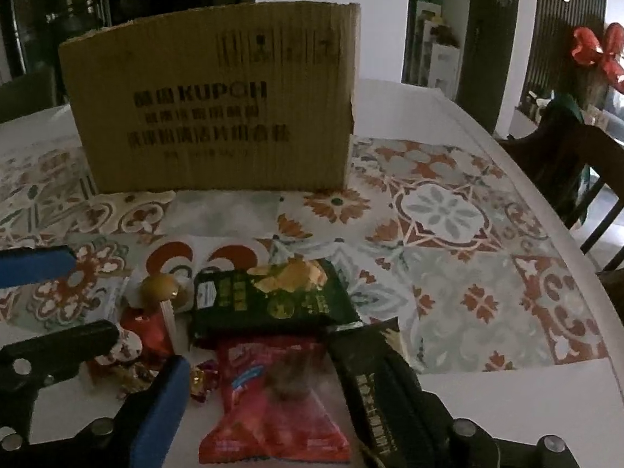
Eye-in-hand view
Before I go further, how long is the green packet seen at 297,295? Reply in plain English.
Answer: At its longest, the green packet seen at 297,295 measures roughly 8.3 cm.
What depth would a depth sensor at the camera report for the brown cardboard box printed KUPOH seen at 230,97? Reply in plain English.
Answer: From where the picture was taken, the brown cardboard box printed KUPOH seen at 230,97 is about 21.3 cm away.
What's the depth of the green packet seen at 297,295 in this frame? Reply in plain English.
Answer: The green packet seen at 297,295 is at a depth of 17.7 cm.
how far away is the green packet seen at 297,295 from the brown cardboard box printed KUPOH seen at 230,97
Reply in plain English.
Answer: Going straight from the brown cardboard box printed KUPOH seen at 230,97 to the green packet seen at 297,295 covers 14.6 cm.
